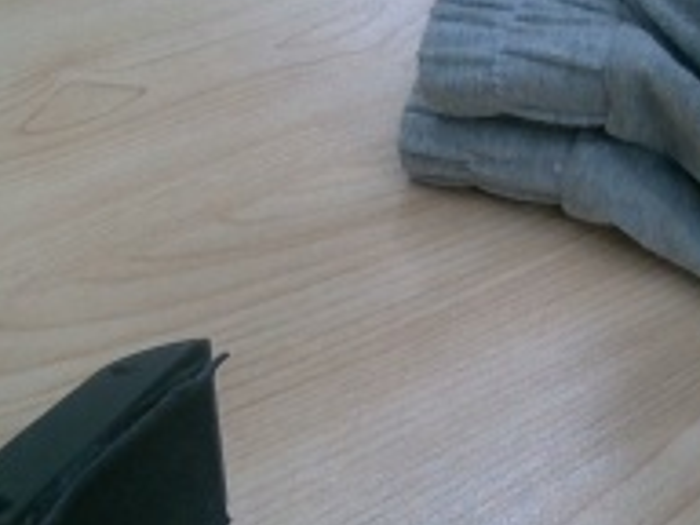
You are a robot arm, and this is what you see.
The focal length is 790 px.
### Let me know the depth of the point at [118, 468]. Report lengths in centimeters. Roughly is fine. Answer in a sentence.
From where the picture was taken, the point at [118, 468] is about 7 centimeters away.

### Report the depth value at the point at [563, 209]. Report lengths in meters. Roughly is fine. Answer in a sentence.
The depth of the point at [563, 209] is 0.18 meters.

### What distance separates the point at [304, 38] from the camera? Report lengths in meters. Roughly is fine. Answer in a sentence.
Along the camera's viewing axis, the point at [304, 38] is 0.23 meters out.

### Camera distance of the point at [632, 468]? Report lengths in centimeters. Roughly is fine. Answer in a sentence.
The camera sees the point at [632, 468] at a depth of 15 centimeters.

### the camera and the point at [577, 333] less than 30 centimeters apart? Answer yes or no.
Yes.

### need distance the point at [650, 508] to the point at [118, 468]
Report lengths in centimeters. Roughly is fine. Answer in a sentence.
The point at [650, 508] and the point at [118, 468] are 11 centimeters apart.

